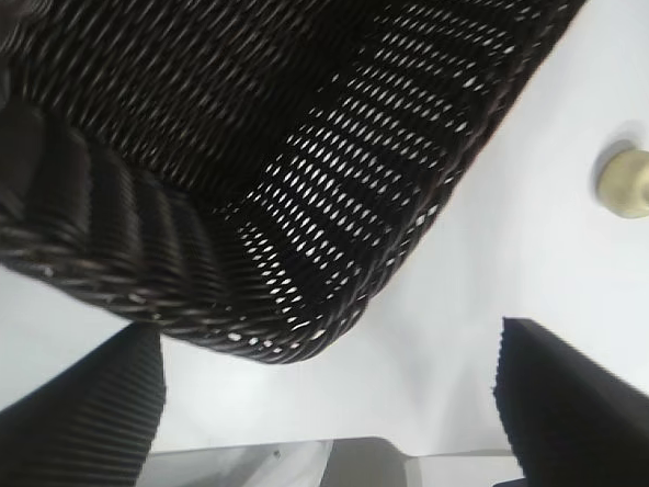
Query: How far away does the spot at pixel (x=183, y=87) sit from the point where this was shot (centimetres)? Format: JSON
Result: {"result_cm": 27.1}
Query: Of the spot at pixel (x=264, y=387) and the spot at pixel (x=189, y=211), which lies nearer to the camera? Format: JSON
Result: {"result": "spot at pixel (x=189, y=211)"}
Query: Quick sanity check: the spot at pixel (x=86, y=383) more than 20 cm out from the camera? Format: JSON
Result: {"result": false}
